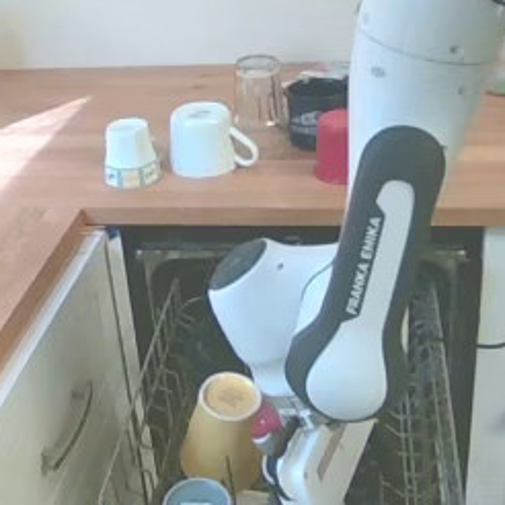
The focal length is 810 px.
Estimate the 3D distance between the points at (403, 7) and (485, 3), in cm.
5.6
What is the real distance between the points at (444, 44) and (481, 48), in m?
0.030
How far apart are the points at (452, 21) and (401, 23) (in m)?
0.035
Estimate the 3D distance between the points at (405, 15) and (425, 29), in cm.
1.8
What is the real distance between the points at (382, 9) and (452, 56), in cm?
6.1
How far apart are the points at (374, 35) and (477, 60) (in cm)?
7.6
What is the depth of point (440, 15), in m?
0.570
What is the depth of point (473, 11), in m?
0.569
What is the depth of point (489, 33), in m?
0.582
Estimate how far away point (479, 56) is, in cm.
58.8
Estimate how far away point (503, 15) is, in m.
0.583
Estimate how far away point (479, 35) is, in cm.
57.9
